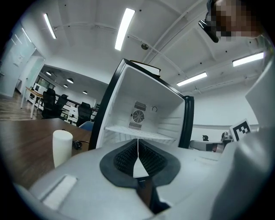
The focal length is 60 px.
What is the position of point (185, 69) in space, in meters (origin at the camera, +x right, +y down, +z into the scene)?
(1.766, -1.471, 1.898)

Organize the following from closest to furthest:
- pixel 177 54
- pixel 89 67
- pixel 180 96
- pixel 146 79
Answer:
pixel 146 79 < pixel 180 96 < pixel 177 54 < pixel 89 67

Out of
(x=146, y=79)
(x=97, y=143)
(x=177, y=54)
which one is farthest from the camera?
(x=177, y=54)

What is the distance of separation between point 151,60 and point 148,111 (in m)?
2.43

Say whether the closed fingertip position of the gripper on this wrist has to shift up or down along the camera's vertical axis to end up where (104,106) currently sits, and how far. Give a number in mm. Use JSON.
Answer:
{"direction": "up", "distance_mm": 60}

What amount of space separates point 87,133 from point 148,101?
648 millimetres

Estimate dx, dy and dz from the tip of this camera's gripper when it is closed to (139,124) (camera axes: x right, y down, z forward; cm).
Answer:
(-0.4, 5.4, 31.6)

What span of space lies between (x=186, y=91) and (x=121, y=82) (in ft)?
12.29

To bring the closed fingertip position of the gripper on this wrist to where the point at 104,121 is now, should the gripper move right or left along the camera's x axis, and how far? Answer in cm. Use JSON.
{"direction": "left", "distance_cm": 10.2}

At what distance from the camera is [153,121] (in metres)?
0.48

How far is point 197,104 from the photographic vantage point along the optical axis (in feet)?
8.03

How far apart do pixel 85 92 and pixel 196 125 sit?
5909mm

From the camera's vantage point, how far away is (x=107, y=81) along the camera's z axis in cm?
236.6

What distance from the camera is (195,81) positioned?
6.711 ft

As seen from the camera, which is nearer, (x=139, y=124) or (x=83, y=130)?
(x=139, y=124)

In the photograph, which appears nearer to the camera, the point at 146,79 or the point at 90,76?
the point at 146,79

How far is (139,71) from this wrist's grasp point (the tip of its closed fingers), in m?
0.23

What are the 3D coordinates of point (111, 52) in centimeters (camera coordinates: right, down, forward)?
(-97.2, -207.3, 183.8)

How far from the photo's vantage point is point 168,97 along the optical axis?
13.78 inches

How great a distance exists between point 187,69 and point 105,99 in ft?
9.59

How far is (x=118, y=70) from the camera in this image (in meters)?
0.19

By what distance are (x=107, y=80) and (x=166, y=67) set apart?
241.1cm

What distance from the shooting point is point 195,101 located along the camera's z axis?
101.55 inches

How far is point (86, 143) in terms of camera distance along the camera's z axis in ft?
1.17

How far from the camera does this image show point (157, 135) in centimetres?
33.8

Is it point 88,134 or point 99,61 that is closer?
point 88,134

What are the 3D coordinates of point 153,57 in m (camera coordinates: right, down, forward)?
(0.535, -1.799, 1.898)
